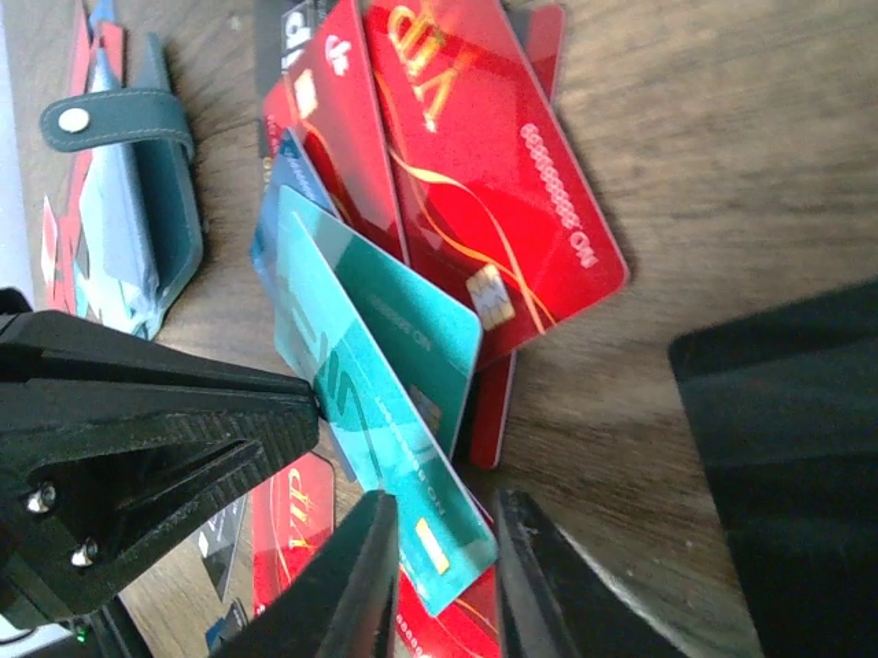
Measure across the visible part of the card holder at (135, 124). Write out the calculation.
Real span ≈ 10.6 cm
Edges: (97, 63), (166, 312)
Span in pixels = √((166 − 97)² + (312 − 63)²) = 258 px
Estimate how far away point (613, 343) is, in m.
0.09
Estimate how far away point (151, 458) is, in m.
0.16
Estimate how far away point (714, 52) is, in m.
0.07
